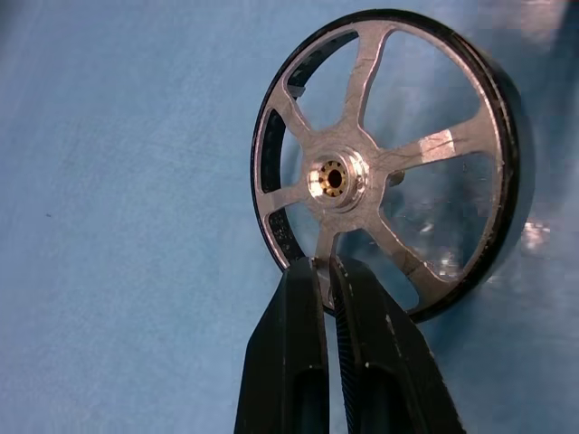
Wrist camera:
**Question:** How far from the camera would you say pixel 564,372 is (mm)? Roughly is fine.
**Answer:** 105mm from the camera.

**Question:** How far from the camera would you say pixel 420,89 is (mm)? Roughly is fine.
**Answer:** 140mm from the camera.

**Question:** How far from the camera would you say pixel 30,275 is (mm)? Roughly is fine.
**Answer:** 245mm from the camera.

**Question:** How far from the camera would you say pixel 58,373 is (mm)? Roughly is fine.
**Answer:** 210mm from the camera.

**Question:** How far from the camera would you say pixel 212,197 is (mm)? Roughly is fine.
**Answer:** 176mm from the camera.

